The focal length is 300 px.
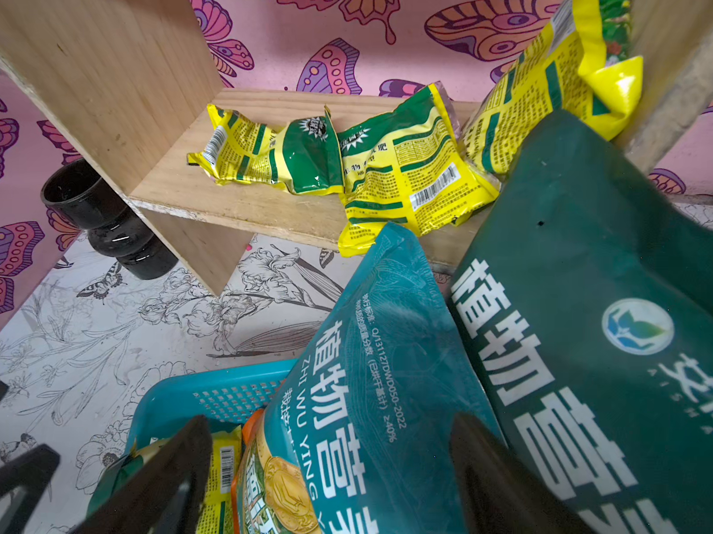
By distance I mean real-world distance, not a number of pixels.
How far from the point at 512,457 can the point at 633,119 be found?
130 mm

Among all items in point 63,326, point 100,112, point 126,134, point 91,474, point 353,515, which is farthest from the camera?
point 63,326

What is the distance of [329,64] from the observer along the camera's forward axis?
474 millimetres

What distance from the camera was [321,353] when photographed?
8.33 inches

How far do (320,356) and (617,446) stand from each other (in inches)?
6.00

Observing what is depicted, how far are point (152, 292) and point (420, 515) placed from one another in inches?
20.41

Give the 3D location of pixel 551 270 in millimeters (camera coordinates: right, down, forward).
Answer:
(90, 1, 147)

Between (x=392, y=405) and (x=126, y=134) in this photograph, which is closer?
(x=392, y=405)

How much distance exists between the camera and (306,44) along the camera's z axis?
455 millimetres

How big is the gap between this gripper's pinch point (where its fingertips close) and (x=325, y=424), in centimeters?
9.1

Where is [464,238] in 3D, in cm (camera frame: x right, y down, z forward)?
(8.1, -2.1, 23.4)

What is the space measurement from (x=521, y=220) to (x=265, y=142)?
0.226 meters

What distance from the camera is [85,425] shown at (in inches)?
15.19

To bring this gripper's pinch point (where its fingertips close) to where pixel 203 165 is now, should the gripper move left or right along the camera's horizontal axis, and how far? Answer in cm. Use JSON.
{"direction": "left", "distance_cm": 12.3}

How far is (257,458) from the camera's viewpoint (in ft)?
0.785

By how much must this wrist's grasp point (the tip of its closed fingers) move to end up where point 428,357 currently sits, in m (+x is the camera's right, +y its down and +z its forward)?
(0.047, -0.001, 0.081)

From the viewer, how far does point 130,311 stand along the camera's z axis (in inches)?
18.59

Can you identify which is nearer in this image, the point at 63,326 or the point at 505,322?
the point at 505,322

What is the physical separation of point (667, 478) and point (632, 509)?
0.053 feet

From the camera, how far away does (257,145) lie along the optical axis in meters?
0.276

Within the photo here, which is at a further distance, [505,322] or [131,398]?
[131,398]

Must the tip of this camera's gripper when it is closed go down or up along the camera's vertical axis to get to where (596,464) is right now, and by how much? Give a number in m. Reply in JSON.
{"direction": "down", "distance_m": 0.022}

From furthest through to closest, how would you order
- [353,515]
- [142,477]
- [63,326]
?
[63,326] → [353,515] → [142,477]

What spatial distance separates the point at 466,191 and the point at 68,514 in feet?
1.782

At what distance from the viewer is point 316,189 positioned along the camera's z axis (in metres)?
0.245

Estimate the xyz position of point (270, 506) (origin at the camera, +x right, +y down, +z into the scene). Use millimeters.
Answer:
(-65, 166, 222)

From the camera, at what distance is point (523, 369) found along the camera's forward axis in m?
0.151
